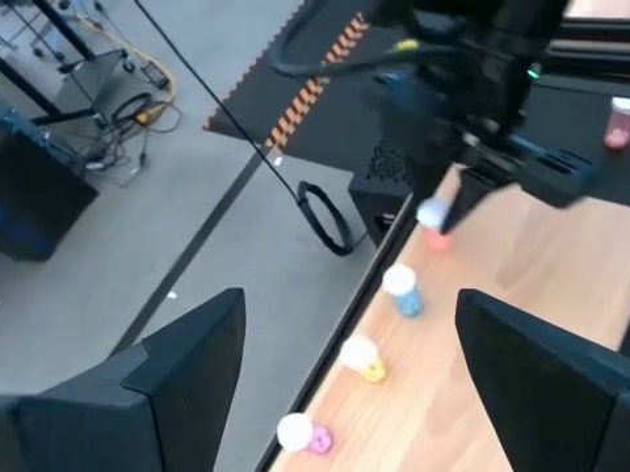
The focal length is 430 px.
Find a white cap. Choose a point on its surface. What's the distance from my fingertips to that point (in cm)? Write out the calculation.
Where the fingertips would meet: at (351, 314), depth ≈ 11.0 cm
White cap: at (295, 428), depth ≈ 32.1 cm
Ahead = object depth − fingertip depth = 32.1 − 11.0 = 21.1 cm
Right of the fingertips ≈ -2.2 cm
Down from the fingertips ≈ 12.3 cm
Distance = √(ahead² + right² + down²) = √(21.1² + (-2.2)² + 12.3²) = 24.5 cm
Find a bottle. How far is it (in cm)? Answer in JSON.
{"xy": [628, 106], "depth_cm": 41.2}
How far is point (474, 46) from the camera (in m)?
0.259
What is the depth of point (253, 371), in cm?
142.8
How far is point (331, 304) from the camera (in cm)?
145.3
